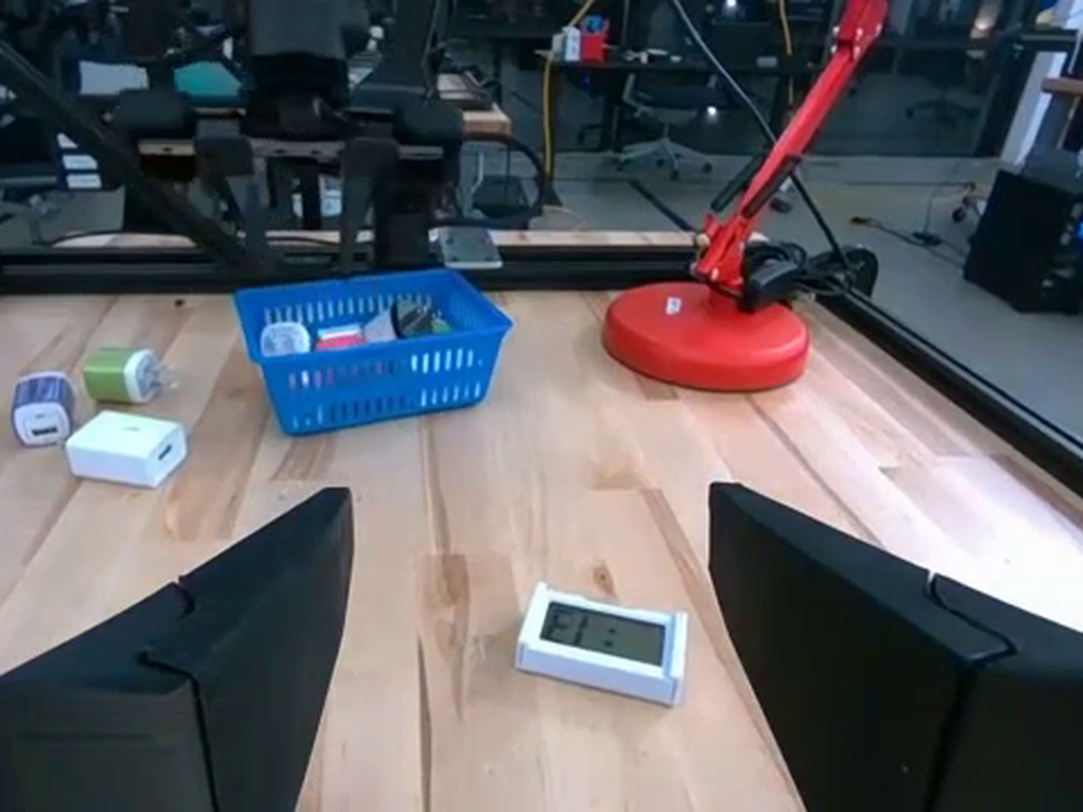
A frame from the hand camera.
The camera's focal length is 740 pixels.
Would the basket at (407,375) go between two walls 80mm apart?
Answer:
no
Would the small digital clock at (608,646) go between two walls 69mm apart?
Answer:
yes
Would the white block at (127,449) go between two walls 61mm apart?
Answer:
yes
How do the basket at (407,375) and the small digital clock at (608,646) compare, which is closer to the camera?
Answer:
The small digital clock is closest.
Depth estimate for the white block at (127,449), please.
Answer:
Roughly 376mm.
